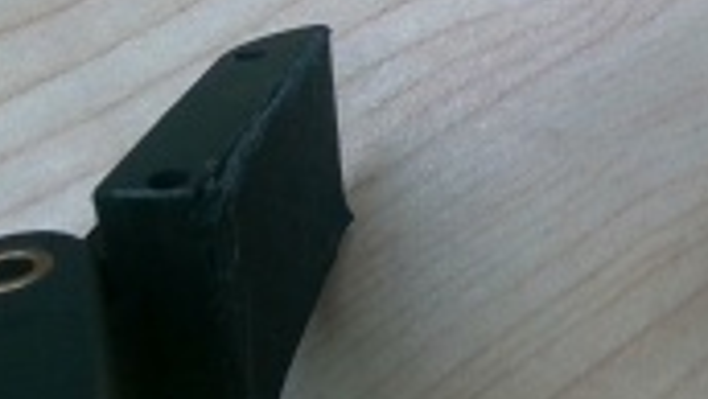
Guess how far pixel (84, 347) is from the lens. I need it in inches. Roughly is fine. 3 in
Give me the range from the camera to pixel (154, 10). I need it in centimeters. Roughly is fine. 13 cm
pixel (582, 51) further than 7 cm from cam yes
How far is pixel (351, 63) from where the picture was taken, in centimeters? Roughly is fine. 12 cm
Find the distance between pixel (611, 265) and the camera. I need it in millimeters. 103 mm
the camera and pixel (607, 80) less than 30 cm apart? yes
